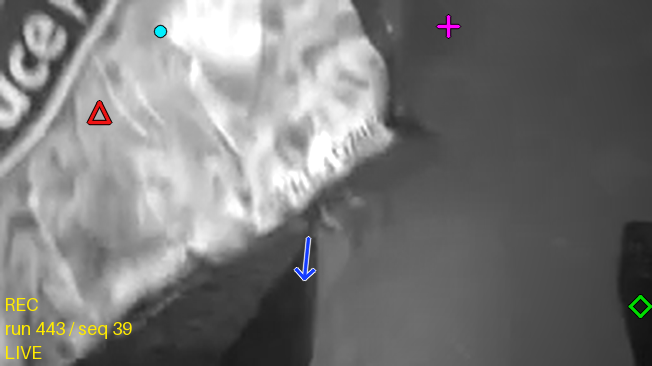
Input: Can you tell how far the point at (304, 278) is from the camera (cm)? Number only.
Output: 9.5
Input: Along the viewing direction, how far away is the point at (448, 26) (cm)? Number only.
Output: 16.0
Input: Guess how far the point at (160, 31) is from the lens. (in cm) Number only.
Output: 14.2
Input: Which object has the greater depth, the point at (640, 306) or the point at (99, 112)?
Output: point at (99, 112)
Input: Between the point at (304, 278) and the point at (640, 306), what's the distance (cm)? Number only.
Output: 4.0
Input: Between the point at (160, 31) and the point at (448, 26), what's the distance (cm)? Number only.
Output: 5.6
